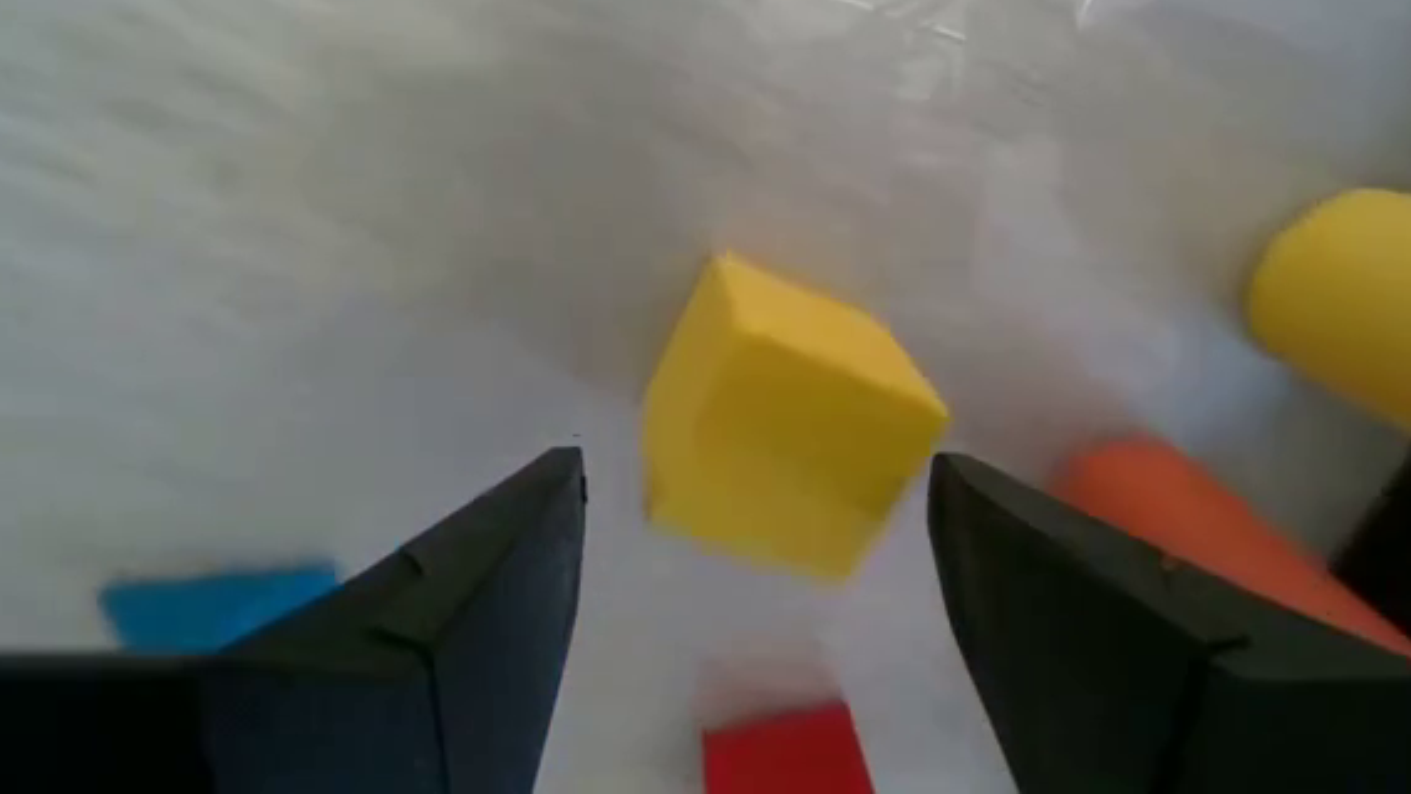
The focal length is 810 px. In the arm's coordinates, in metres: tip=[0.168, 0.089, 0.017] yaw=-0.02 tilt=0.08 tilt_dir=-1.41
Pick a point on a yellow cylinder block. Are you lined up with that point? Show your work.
Yellow cylinder block: at (1375, 296)
Where the gripper would land: (770, 484)
Offset right in the image ≈ 0.083 m
Offset up in the image ≈ 0.024 m
Image right, in the arm's axes = (cos(yaw), sin(yaw)) = (cos(-0.02), sin(-0.02)) = (1.000, -0.020)
Image up, in the arm's axes = (-sin(yaw), cos(yaw)) = (0.020, 1.000)
Move = offset right × image right + offset up × image up = 0.083 × (1.000, -0.020) + 0.024 × (0.020, 1.000) = (0.083, 0.022) m
Goal = tip + move = (0.168, 0.089) + (0.083, 0.022) = (0.251, 0.111) m
Distance to move = √(0.083² + 0.022²) = 0.086 m
Lined up (within 0.02 m)? 0.086 ≥ 0.02, so no
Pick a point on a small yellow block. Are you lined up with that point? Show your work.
Small yellow block: at (784, 418)
Where the gripper would land: (770, 484)
Offset right in the image ≈ 0.001 m
Offset up in the image ≈ 0.013 m
Image right, in the arm's axes = (cos(yaw), sin(yaw)) = (cos(-0.02), sin(-0.02)) = (1.000, -0.020)
Image up, in the arm's axes = (-sin(yaw), cos(yaw)) = (0.020, 1.000)
Move = offset right × image right + offset up × image up = 0.001 × (1.000, -0.020) + 0.013 × (0.020, 1.000) = (0.001, 0.013) m
Goal = tip + move = (0.168, 0.089) + (0.001, 0.013) = (0.169, 0.102) m
Distance to move = √(0.001² + 0.013²) = 0.013 m
Lined up (within 0.02 m)? 0.013 < 0.02, so yes
